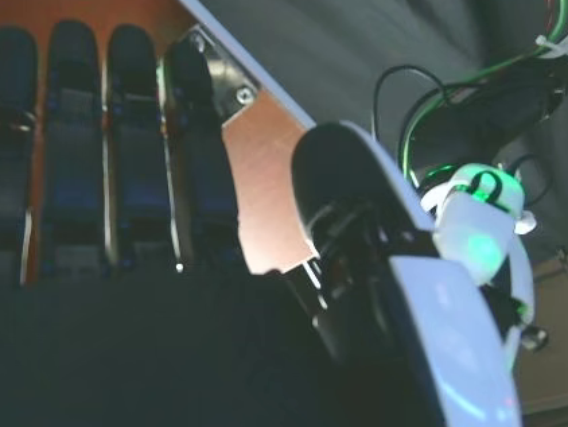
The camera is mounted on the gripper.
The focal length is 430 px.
> Given pixel (304, 45) and pixel (557, 252), return the one closer to the camera.
A: pixel (304, 45)
B: pixel (557, 252)
A
> I need to know which is nearer the camera, pixel (466, 182) or pixel (564, 225).
A: pixel (466, 182)
B: pixel (564, 225)
A
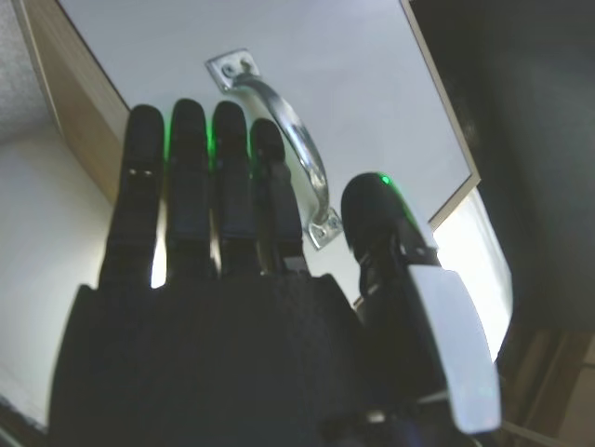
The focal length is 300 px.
> Given pixel (75, 33) and pixel (196, 69), return the one closer to the camera.
A: pixel (196, 69)
B: pixel (75, 33)
B
> I need to know which is nearer the camera, pixel (456, 166) or pixel (471, 23).
A: pixel (456, 166)
B: pixel (471, 23)
A
